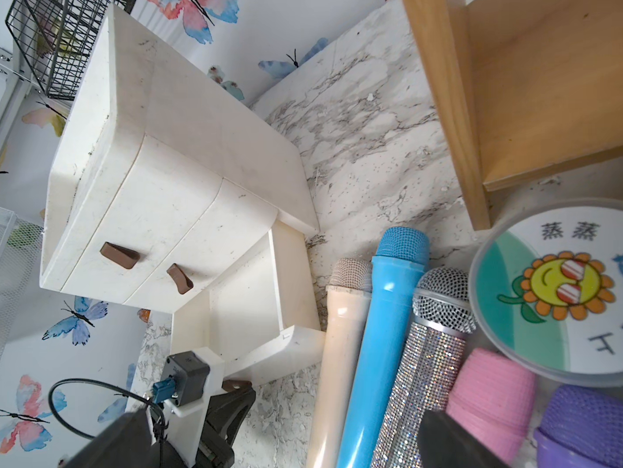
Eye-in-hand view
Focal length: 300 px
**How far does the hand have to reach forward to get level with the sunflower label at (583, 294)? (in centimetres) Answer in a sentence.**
In the pointing direction, the distance still to close between the jaws and the sunflower label at (583, 294) is 5.6 cm.

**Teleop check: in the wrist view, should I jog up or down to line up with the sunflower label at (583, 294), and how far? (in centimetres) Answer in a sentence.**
Viewed through the wrist-mounted camera, the sunflower label at (583, 294) is displaced vertically from the gripper's boresight by 1.4 cm up.

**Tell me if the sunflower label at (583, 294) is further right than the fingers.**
Yes

